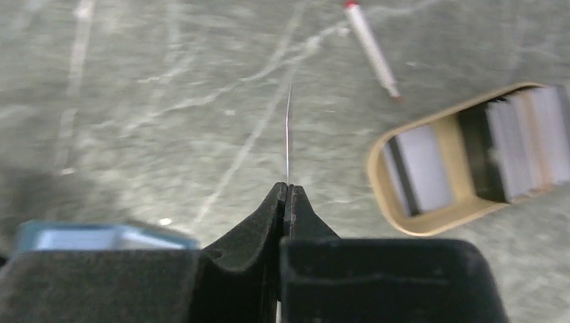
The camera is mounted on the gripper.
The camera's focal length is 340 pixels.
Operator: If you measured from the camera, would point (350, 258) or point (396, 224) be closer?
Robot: That's point (350, 258).
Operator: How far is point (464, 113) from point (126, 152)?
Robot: They're about 34.3 cm apart.
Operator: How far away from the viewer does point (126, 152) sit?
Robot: Looks like 35.5 cm.
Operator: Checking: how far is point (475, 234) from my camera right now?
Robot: I'd say 34.8 cm.
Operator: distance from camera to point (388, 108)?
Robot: It's 34.1 cm away.
